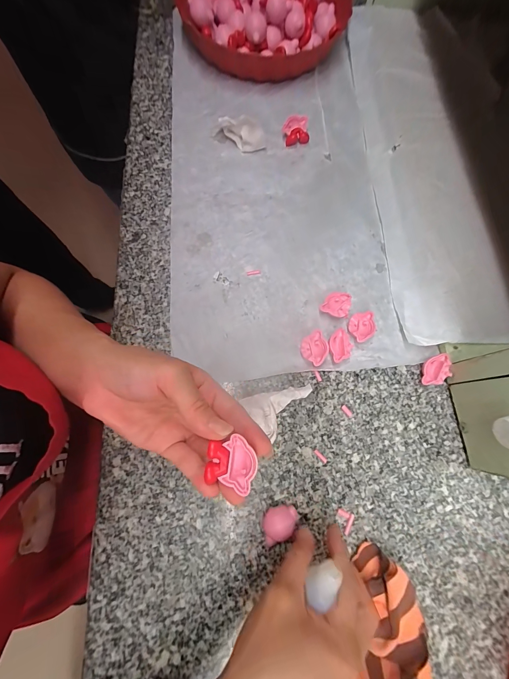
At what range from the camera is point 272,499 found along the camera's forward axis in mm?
266

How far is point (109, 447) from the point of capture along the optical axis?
272 mm

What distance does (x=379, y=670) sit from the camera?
8.76 inches

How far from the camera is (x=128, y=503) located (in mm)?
260

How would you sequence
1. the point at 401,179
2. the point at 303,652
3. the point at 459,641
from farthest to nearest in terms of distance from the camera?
the point at 401,179
the point at 459,641
the point at 303,652

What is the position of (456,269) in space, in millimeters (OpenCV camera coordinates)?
(229, -79, 312)

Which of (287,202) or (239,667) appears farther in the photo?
(287,202)

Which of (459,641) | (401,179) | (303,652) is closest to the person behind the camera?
(303,652)

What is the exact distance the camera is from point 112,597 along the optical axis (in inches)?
9.47

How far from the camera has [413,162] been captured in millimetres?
363

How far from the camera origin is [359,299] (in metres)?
0.322

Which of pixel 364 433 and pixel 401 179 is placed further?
pixel 401 179

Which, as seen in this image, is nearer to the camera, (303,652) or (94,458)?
(303,652)

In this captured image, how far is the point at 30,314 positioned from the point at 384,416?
36.3cm

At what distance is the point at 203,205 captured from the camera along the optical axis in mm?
347

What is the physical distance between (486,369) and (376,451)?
0.127m

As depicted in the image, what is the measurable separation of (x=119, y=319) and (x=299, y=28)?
0.465 m

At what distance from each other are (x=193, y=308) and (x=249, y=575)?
26.4 centimetres

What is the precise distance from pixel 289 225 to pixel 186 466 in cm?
29.0

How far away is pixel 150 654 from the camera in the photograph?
9.10 inches

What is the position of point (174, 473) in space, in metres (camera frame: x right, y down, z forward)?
(-0.078, 0.131, 0.268)

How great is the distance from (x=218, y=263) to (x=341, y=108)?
0.313 meters

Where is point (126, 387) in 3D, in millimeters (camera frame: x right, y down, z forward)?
(-85, 32, 182)
